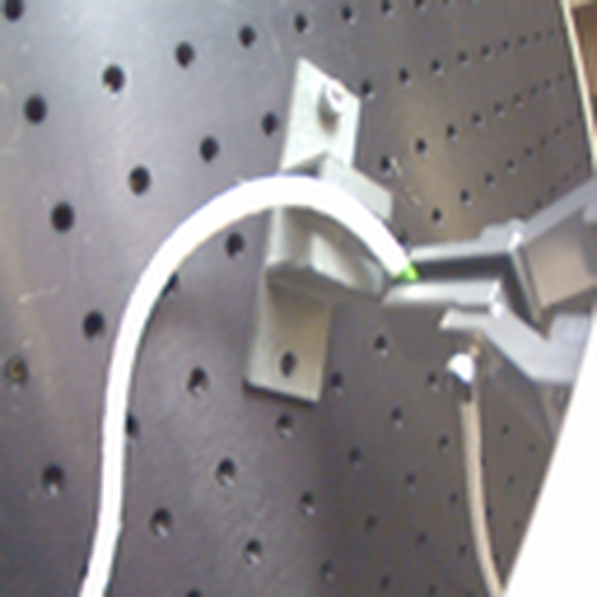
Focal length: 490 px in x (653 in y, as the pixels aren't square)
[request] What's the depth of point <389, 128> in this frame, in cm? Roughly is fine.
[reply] 20
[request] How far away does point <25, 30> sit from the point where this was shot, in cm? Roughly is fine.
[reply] 12
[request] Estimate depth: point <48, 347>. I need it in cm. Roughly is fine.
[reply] 12
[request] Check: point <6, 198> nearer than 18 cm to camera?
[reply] Yes
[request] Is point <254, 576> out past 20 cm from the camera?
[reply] No
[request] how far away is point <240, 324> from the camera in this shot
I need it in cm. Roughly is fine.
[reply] 16
